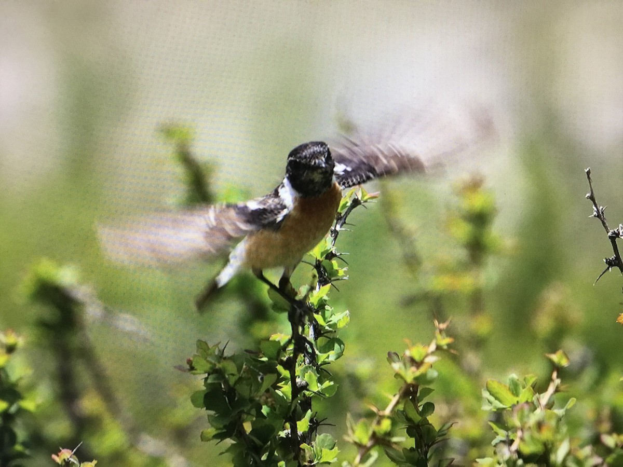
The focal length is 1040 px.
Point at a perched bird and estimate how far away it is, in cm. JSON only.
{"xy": [292, 202], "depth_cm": 48.3}
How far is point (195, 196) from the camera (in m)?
0.57
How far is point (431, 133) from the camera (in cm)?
53.9
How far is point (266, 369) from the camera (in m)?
0.37
